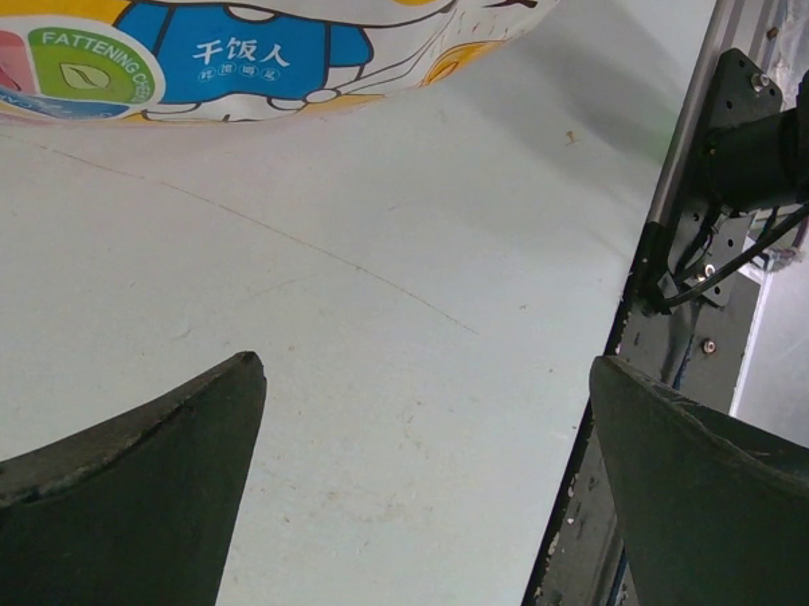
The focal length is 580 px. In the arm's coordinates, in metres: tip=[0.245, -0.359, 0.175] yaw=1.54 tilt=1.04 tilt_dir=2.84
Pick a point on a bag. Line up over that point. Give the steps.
Bag: at (8, 49)
Going straight down, the gripper lands at: (289, 359)
Error right in the image ≈ -0.098 m
Error up in the image ≈ 0.078 m
Image right, in the arm's axes = (cos(yaw), sin(yaw)) = (cos(1.54), sin(1.54)) = (0.031, 1.000)
Image up, in the arm's axes = (-sin(yaw), cos(yaw)) = (-1.000, 0.031)
Move = error right × image right + error up × image up = -0.098 × (0.031, 1.000) + 0.078 × (-1.000, 0.031) = (-0.081, -0.096) m
Goal = tip + move = (0.245, -0.359) + (-0.081, -0.096) = (0.164, -0.455) m
Length of the move = √((-0.081)² + (-0.096)²) = 0.126 m
Already lined up (within 0.02 m)? 0.126 ≥ 0.02, so no
